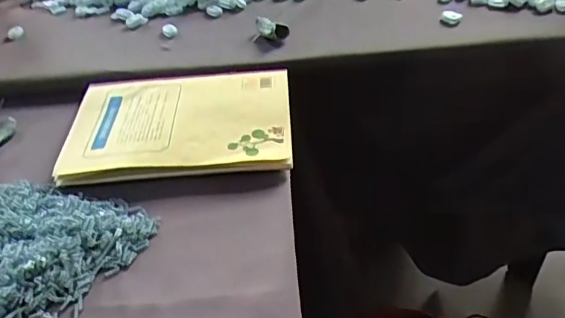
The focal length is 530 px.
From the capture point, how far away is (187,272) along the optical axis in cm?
39.1

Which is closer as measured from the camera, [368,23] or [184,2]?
[368,23]

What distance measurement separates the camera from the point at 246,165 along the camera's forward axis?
45.3cm

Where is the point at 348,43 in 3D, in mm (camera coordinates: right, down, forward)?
(71, -124, 572)

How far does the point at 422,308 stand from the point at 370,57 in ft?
1.87

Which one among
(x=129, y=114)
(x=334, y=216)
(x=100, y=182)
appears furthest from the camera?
(x=334, y=216)

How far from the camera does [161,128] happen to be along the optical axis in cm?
48.8

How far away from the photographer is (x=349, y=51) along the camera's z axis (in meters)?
0.56

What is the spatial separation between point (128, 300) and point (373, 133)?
36.7 centimetres

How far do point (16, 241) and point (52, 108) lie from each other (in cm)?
19.0

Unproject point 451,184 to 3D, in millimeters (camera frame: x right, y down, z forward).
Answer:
(223, 33, 698)

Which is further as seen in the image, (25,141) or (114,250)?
(25,141)

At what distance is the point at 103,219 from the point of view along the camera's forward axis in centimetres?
41.9

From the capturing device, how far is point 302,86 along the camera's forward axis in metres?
0.59

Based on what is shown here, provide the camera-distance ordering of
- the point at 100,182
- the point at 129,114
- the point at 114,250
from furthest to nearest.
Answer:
the point at 129,114
the point at 100,182
the point at 114,250

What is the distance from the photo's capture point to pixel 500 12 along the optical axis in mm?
603

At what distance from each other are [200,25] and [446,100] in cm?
30.4

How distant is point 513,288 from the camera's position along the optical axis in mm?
925

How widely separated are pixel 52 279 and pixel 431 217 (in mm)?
528

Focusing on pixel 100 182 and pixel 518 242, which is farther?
pixel 518 242

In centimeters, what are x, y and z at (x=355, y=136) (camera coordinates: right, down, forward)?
(8.9, -2.8, 64.5)

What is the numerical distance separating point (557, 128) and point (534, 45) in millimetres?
131

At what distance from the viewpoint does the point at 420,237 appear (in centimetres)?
81.6
